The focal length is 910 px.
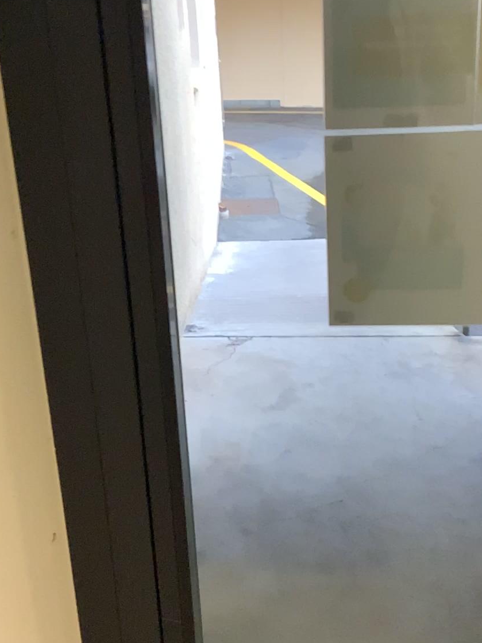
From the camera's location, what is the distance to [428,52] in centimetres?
126

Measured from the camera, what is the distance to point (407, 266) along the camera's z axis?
4.54 feet

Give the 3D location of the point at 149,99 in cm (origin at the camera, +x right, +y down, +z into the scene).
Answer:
(-13, -31, 130)

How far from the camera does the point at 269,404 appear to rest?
11.1 feet

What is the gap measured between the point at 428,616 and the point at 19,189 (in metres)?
1.53

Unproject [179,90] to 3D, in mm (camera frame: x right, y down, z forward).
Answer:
(-246, -920, 3645)

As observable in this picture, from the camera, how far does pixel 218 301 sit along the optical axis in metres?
3.87

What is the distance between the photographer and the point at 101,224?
135cm

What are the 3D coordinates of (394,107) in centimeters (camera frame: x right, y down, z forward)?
(22, -31, 130)

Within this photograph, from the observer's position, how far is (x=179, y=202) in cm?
350

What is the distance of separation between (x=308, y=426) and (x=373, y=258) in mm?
1908

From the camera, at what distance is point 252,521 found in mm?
2727

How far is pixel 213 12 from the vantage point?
3528 millimetres

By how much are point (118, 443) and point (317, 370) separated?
7.31 ft

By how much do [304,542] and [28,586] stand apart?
1.39 metres

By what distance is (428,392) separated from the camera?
3408 mm
